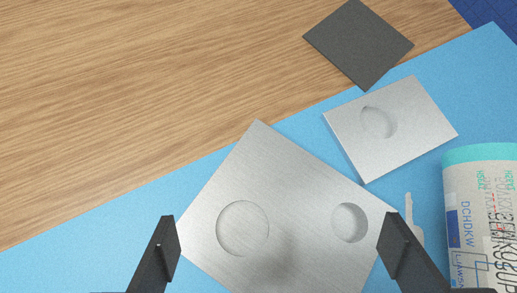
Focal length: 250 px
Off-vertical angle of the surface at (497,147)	59 degrees
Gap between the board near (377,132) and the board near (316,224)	0.6 centimetres
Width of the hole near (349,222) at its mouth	3.4 centimetres
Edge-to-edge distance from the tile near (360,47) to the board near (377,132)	0.4 centimetres
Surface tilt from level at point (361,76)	0 degrees
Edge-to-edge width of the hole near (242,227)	4.5 centimetres
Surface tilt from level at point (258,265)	0 degrees
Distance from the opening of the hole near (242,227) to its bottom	0.6 centimetres
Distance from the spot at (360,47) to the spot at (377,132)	10.7 centimetres
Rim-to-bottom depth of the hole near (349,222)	1.3 centimetres
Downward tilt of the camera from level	71 degrees
